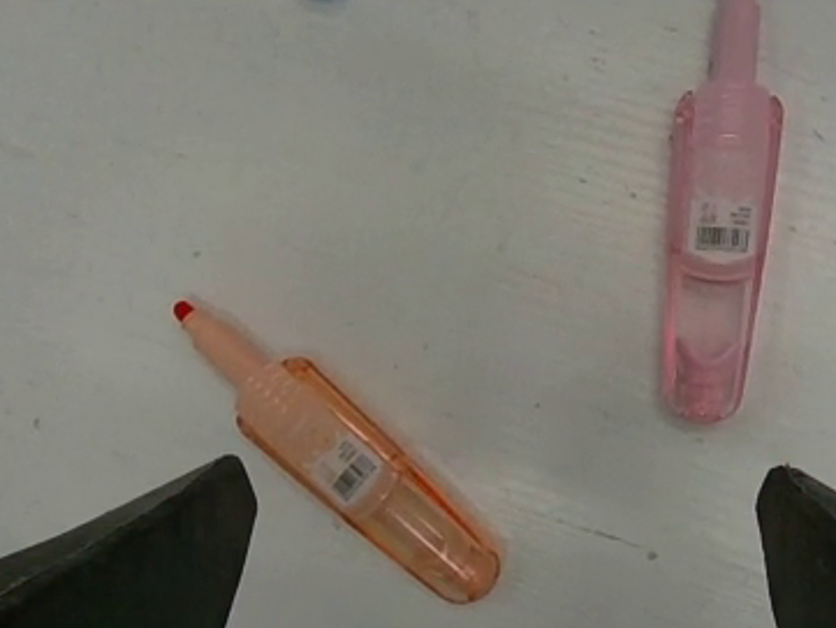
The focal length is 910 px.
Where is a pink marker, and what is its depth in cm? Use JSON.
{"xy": [728, 121], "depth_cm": 22.4}
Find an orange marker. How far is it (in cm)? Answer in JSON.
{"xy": [295, 415], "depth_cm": 24.6}
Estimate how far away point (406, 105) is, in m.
0.245
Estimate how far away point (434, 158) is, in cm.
24.6
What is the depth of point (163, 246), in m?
0.257
